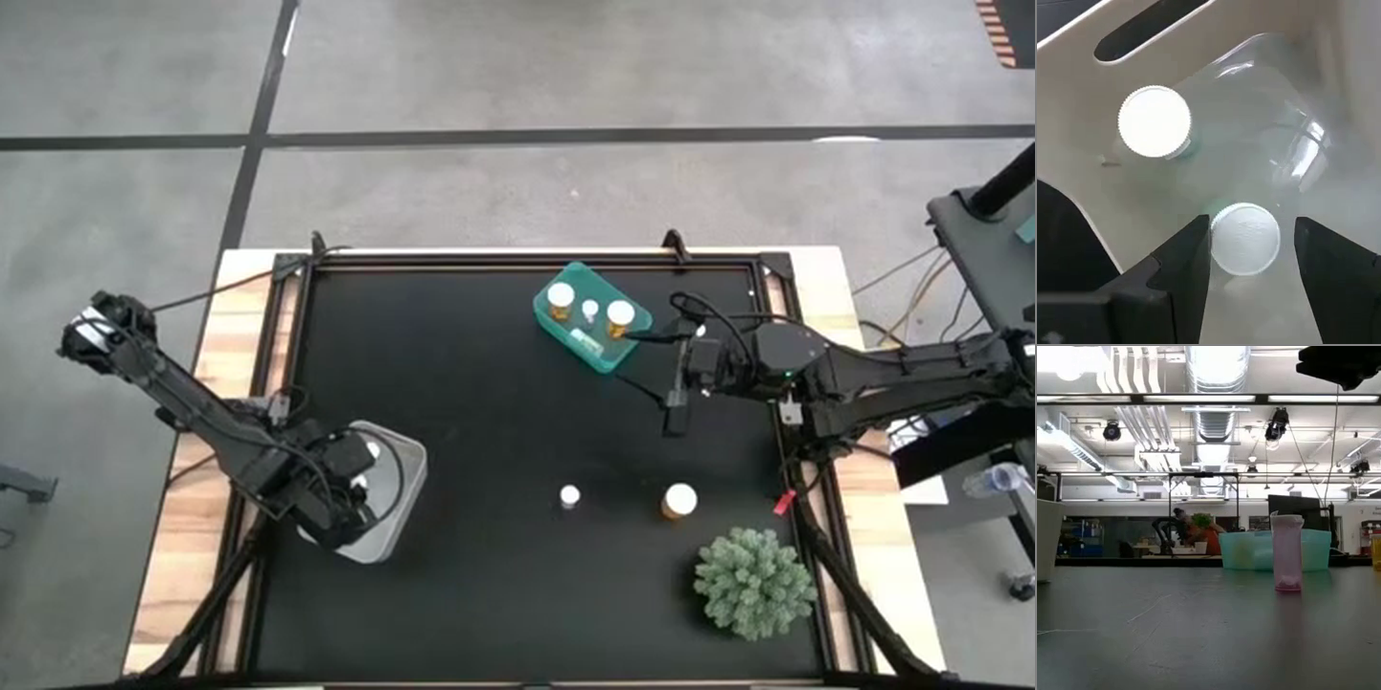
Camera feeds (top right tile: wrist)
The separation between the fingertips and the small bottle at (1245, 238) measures 0.5 inches.
